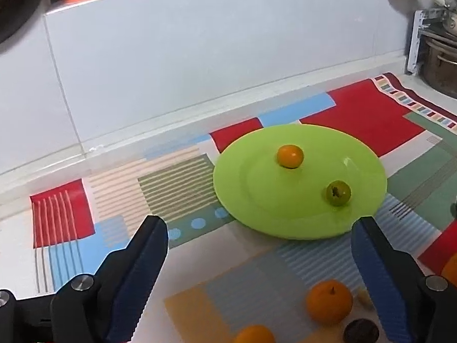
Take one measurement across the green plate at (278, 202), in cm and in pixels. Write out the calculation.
Physical size ~ 21.4 cm
Opposite edges: (213, 181), (386, 181)
Size in the image = 386 - 213 = 173 px
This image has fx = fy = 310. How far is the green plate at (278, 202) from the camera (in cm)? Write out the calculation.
Depth = focal length * physical size / size in the image = 310 * 21.4 / 173 = 38.3 cm
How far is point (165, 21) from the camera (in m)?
0.376
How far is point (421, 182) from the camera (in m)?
0.385
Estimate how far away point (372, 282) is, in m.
0.088
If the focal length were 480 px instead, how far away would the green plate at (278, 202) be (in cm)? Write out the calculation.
Depth = focal length * physical size / size in the image = 480 * 21.4 / 173 = 59.4 cm
